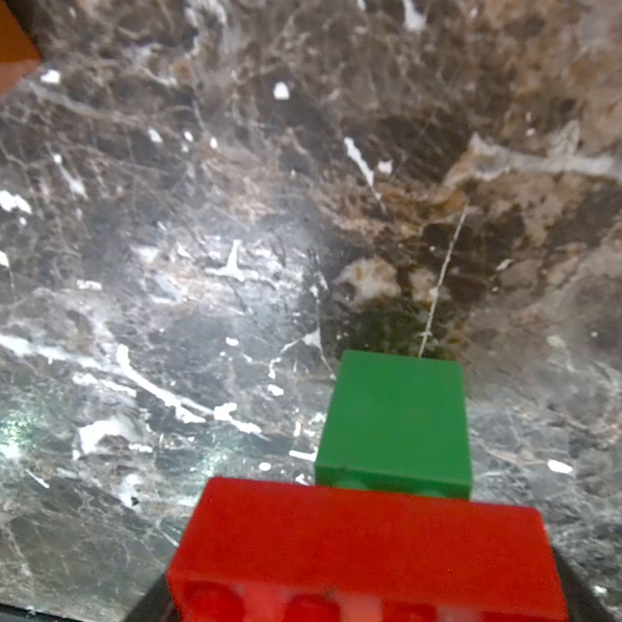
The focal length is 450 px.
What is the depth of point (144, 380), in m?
0.138
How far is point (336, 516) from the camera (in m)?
0.081
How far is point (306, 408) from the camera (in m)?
0.136
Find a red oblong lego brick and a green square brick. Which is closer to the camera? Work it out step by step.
Red oblong lego brick: pixel (364, 543), depth ≈ 7.7 cm
Green square brick: pixel (396, 424), depth ≈ 10.0 cm
Depths: 7.7 < 10.0
Answer: red oblong lego brick
